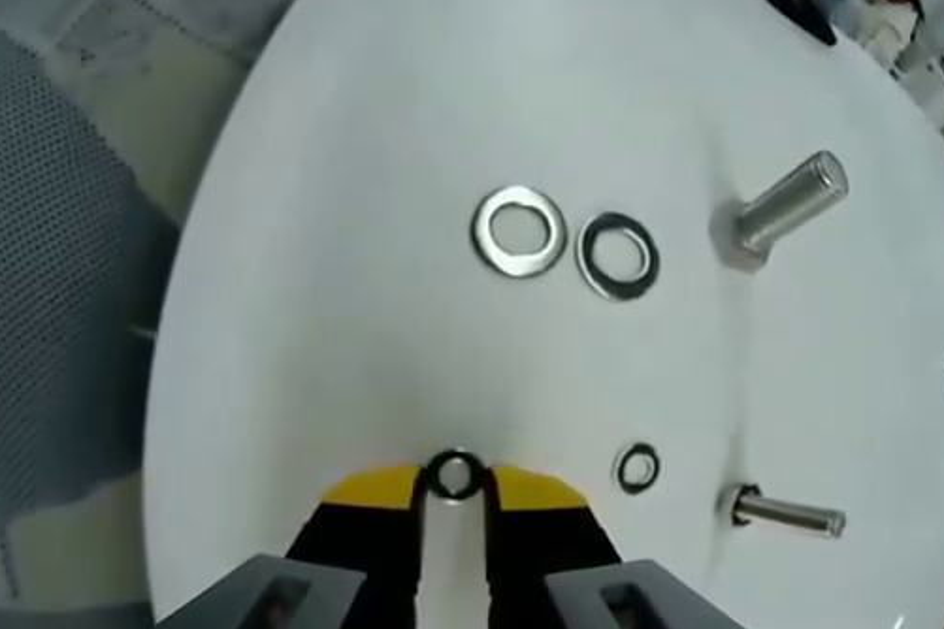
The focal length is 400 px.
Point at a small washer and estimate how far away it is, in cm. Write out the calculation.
Pixel: (513, 196)
Edge pixels: (485, 198), (551, 265)
Size in the image = √((551 - 485)² + (265 - 198)²) = 94 px
True size ≈ 3.5 cm
Depth = focal length × true size / size in the image = 400 × 3.5 / 94 = 14.9 cm
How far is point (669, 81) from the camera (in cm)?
16.7
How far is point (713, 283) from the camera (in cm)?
13.6
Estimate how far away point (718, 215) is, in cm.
14.5
